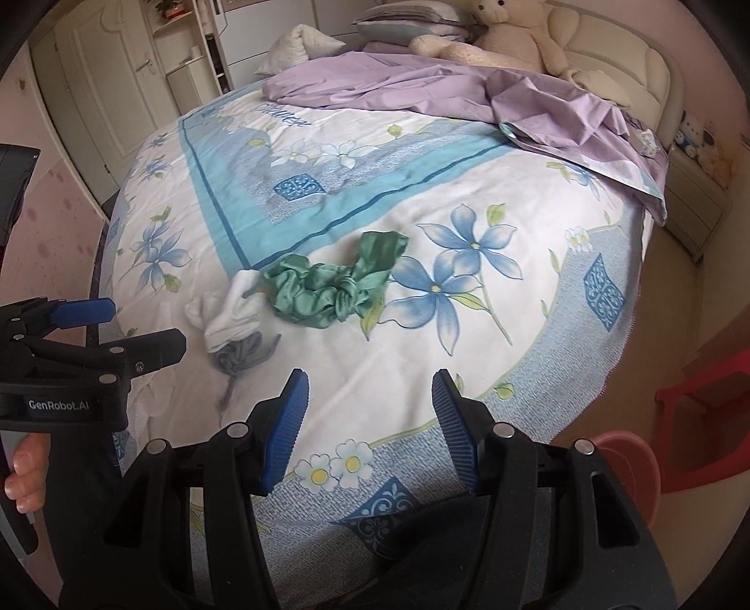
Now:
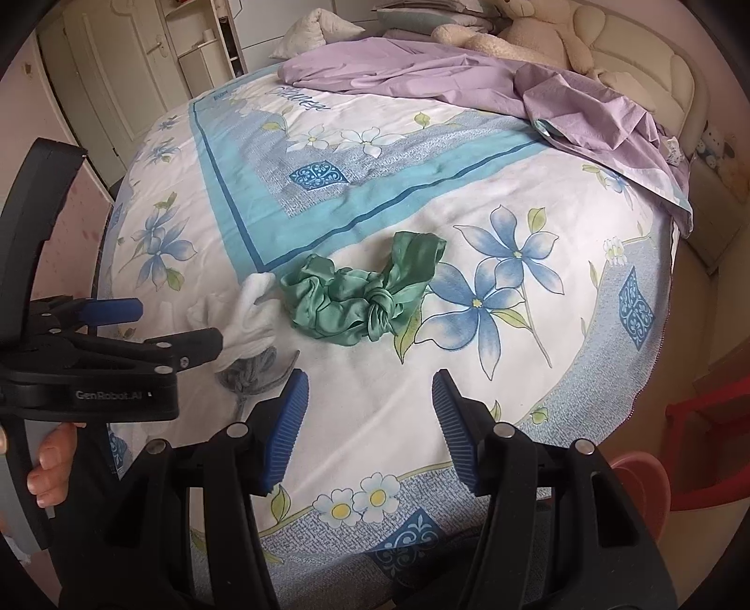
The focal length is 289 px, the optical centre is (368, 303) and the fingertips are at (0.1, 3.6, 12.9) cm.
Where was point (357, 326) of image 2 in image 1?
[328, 309]
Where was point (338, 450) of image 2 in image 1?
[314, 418]
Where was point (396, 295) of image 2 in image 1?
[360, 282]
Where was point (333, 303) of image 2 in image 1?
[308, 292]
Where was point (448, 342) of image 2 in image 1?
[408, 322]
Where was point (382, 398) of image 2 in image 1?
[351, 371]
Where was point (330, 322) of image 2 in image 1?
[305, 307]
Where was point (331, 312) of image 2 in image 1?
[305, 298]
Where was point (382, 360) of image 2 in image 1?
[351, 338]
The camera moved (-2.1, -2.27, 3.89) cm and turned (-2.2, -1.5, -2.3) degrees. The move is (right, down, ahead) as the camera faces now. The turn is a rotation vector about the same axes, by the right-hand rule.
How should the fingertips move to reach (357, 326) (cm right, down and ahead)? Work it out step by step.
Same point in image 1: (328, 309)
Lens distortion: small
With the camera's turn undone = (328, 309) rotated by (2.2, 1.5, 2.3) degrees = (336, 296)
Shift in y = 296 - 326 = -30 px
Pixels from centre = 296 - 303 = -7 px
Depth = (focal length · move down - pixels from centre · move ahead) / shift = (289 · (-2.27) - (-7) · 3.89) / (-30) = (-656.03 - (-27.23)) / (-30) = -628.8 / (-30) = 21.0 cm
Right of the camera = (x - centre x) · depth / focal length = (357 - 368) · 21.0 / 289 = -0.8 cm
Down from the camera = (y - centre y) · depth / focal length = (326 - 303) · 21.0 / 289 = 1.7 cm
From the fingertips = (right, down, depth) - fingertips = (-0.8, 1.7, 21.0) - (0.1, 3.6, 12.9) = (-0.9, -1.9, 8.1) cm
Would the fingertips close on that exact spot? no
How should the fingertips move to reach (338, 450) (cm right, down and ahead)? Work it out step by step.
Same point in image 1: (314, 418)
Lens distortion: too large to triangulate
Estimated depth ≈ 19.2 cm
Right of the camera ≈ -2.2 cm
Down from the camera ≈ 10.8 cm
From the fingertips = (right, down, depth) - fingertips = (-2.2, 10.8, 19.2) - (0.1, 3.6, 12.9) = (-2.3, 7.2, 6.3) cm
Would the fingertips close on that exact spot? no
